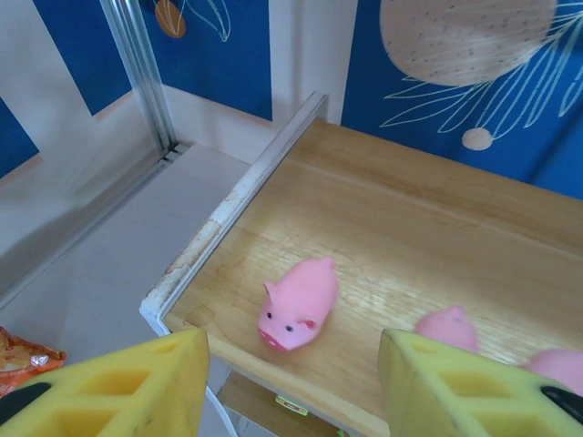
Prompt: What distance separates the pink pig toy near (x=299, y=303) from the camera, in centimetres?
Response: 16.5cm.

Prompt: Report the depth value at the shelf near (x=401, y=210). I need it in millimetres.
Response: 234mm.

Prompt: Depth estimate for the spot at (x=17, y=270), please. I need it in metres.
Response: 0.598m.

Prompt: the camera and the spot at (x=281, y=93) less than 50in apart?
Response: Yes.

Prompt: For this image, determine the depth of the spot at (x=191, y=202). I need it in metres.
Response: 0.677m.

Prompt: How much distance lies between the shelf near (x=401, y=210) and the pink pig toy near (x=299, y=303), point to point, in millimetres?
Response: 106mm.

